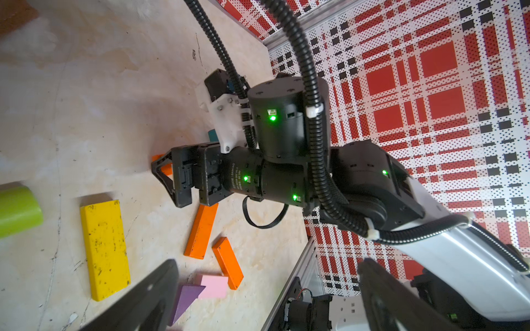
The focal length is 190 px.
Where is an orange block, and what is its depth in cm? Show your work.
Location: (223, 252)
Edge pixels: (218, 240), (238, 286)
Size in pixels = √((238 − 218)² + (286 − 240)²) = 50 px
Actual size ≈ 9.1 cm
Distance = focal length × actual size ÷ size in pixels = 190 × 9.1 ÷ 50 = 34.6 cm
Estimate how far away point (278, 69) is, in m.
0.72
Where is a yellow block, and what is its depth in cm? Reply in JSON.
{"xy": [107, 262], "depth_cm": 18.9}
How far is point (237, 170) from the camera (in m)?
0.21
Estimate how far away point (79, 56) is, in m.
0.21
